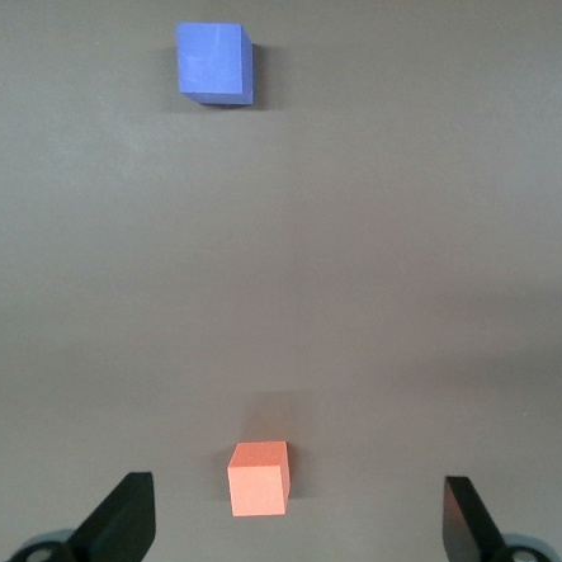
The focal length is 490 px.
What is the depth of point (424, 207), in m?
0.539
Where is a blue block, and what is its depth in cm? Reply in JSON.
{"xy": [215, 51], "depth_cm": 45.3}
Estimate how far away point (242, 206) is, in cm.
54.0
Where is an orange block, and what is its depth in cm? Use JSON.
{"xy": [258, 468], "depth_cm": 55.1}
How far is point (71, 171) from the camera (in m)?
0.533
